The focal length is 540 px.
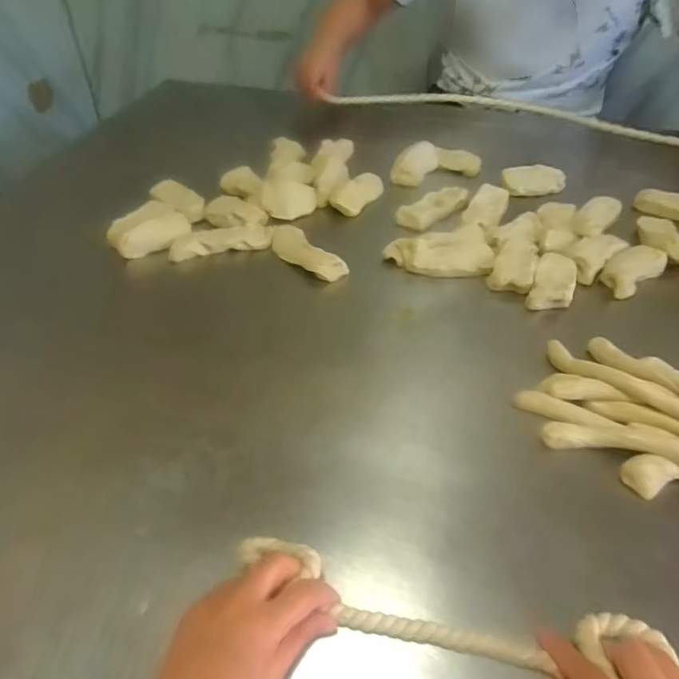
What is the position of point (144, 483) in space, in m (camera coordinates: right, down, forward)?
(-0.165, 0.122, 0.460)

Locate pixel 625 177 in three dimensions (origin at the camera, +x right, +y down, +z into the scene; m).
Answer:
(0.639, -0.362, 1.219)

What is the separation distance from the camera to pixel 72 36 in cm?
167.2

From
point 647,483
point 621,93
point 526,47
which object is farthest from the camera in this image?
point 621,93

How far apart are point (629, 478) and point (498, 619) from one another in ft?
0.585

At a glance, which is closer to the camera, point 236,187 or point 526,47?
point 236,187

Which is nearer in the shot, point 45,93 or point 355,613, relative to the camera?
point 355,613

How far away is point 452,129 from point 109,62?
1117 mm

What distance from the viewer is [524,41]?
1.162 meters

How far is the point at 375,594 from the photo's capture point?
40.1 cm

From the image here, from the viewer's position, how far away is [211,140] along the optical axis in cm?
151.4

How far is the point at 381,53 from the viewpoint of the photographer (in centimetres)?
156.4

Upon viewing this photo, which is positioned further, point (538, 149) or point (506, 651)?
point (538, 149)

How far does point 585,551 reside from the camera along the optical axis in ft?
1.446

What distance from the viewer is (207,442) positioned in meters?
0.505

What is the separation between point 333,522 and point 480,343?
0.286 metres

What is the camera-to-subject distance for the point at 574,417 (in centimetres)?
52.2

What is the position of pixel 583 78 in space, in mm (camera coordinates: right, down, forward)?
(527, -563, 1176)

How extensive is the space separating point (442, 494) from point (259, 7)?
1.608 m

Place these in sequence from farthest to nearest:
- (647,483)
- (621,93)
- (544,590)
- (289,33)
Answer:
(289,33) → (621,93) → (647,483) → (544,590)

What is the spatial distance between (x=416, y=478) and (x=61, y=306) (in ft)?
3.052

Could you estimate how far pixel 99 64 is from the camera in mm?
1722

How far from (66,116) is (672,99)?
1.709 m
